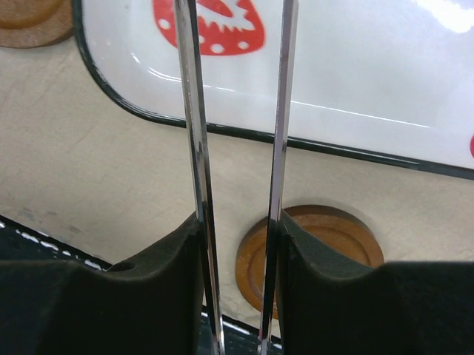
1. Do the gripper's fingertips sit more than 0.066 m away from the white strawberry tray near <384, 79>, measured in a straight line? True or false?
true
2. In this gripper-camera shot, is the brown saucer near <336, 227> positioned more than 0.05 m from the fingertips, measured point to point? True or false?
true
